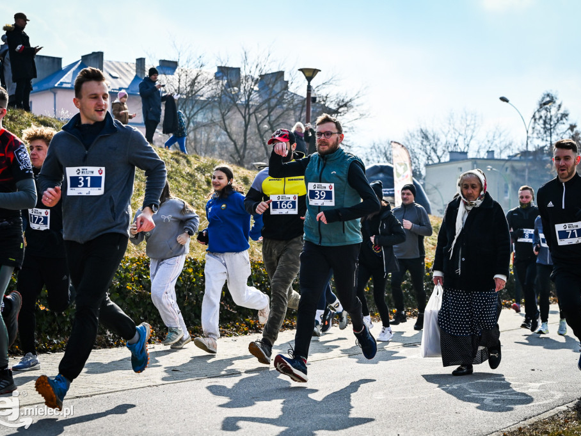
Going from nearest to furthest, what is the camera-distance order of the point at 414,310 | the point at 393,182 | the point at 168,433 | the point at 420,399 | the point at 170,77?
the point at 168,433 → the point at 420,399 → the point at 414,310 → the point at 393,182 → the point at 170,77

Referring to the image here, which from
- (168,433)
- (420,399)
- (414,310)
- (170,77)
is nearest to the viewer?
(168,433)

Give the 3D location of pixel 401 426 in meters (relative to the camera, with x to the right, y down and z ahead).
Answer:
(0.72, 1.35, 5.05)

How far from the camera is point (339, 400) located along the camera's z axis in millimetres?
5847

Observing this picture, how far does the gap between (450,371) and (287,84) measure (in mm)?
38800

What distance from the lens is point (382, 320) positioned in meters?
10.1

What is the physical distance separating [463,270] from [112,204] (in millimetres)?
3562

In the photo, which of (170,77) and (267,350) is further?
(170,77)

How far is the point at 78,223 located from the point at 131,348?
1001 mm

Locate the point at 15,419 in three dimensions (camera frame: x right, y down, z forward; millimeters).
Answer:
(-1693, 1241, 4792)

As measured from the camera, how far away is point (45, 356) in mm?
7488

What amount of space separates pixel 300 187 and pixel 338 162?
135 cm

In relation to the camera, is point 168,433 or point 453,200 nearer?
point 168,433

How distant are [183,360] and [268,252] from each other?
55.1 inches

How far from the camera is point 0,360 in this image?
5523mm

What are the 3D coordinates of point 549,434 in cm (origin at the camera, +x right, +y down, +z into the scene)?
(165, 138, 495)

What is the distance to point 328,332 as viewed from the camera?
34.5ft

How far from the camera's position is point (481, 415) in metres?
5.45

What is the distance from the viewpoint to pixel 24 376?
6.41m

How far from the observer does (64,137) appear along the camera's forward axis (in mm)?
5299

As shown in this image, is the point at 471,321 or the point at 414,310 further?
the point at 414,310

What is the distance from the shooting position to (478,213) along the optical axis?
7.27m

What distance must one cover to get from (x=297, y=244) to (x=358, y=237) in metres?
1.28
